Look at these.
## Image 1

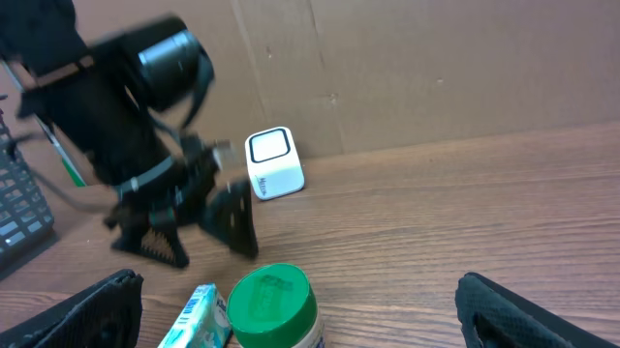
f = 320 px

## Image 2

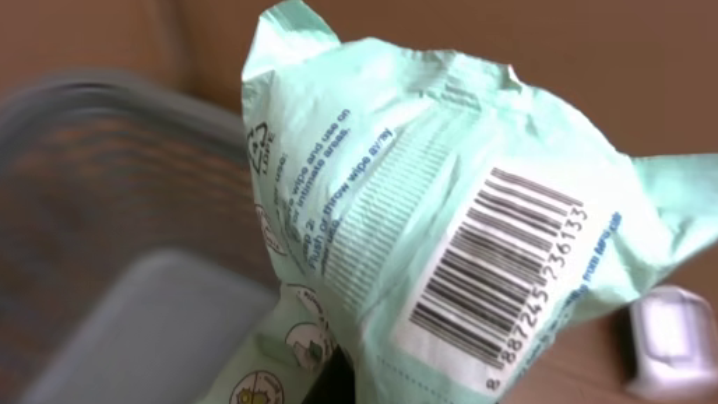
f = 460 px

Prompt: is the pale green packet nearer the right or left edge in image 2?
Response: right

